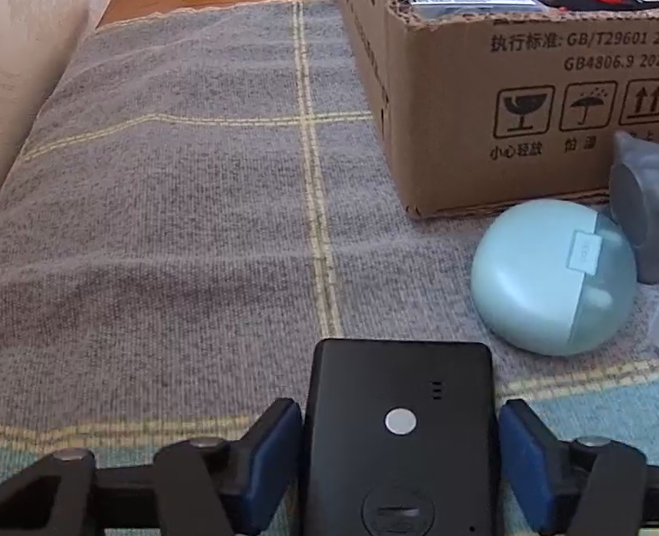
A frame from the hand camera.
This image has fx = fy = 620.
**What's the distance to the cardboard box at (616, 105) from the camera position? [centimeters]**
Somewhere near 19.2 centimeters.

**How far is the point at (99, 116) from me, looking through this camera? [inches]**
It's roughly 11.1 inches from the lens.

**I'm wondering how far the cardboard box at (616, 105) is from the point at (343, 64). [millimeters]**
Somewhere around 154 millimeters.

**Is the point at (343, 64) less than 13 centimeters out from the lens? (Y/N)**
N

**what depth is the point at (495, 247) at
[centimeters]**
Around 18.3 centimeters.

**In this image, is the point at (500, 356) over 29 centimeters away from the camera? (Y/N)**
N

